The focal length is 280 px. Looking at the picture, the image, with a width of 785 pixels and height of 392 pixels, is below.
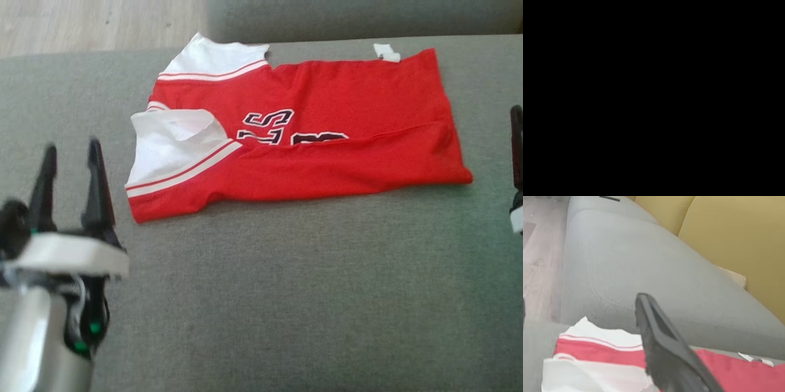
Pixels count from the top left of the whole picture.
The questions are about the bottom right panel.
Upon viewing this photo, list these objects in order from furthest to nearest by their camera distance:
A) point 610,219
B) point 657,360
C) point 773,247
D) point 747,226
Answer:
point 610,219, point 747,226, point 773,247, point 657,360

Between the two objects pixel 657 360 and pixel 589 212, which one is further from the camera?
pixel 589 212

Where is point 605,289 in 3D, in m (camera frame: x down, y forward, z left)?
(-0.009, 0.671, 0.115)

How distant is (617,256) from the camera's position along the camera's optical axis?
857 mm

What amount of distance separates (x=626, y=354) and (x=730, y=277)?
33.22 inches

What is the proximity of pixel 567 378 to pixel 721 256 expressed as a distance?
109.5 cm

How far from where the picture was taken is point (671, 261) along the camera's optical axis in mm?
956

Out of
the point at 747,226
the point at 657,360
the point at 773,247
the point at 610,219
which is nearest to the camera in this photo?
the point at 657,360

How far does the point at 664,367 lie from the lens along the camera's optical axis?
0.083 meters

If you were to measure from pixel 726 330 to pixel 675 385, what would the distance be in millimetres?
670

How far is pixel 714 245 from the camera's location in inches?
53.42

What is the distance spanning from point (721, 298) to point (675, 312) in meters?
0.183

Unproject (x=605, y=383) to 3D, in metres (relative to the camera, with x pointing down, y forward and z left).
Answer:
(0.093, 0.292, 0.050)

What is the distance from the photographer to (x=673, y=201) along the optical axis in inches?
73.47

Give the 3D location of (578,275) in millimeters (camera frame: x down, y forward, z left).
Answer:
(-53, 800, 216)

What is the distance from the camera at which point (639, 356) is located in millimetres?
401

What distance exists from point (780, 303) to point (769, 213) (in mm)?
348

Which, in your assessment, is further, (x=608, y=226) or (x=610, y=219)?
(x=610, y=219)

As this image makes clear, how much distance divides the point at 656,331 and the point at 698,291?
72.5cm

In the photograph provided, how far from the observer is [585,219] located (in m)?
1.287

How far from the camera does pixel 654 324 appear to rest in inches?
3.57

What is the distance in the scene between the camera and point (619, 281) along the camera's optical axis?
0.702 m

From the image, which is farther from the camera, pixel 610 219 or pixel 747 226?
pixel 610 219
